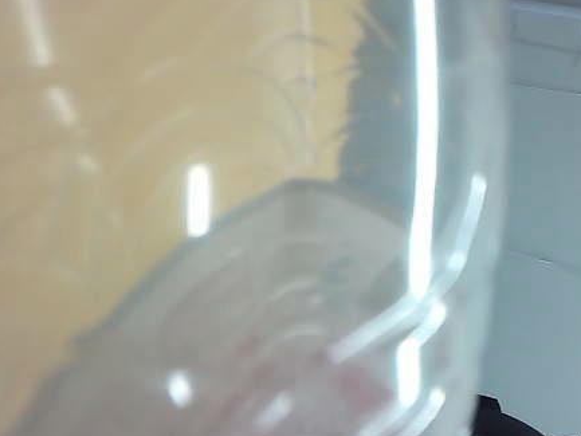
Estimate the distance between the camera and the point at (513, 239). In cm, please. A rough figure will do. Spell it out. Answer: One hundred fifty-seven centimetres
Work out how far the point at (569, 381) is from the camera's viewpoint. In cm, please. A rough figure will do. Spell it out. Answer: One hundred fifty-six centimetres
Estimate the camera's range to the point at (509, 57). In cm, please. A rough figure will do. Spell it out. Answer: One hundred fifty-three centimetres
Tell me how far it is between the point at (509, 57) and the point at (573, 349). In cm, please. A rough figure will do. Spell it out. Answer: Seventy-eight centimetres
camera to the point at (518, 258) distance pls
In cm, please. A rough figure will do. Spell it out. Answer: One hundred fifty-seven centimetres
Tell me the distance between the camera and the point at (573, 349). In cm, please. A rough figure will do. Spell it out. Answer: One hundred fifty-five centimetres
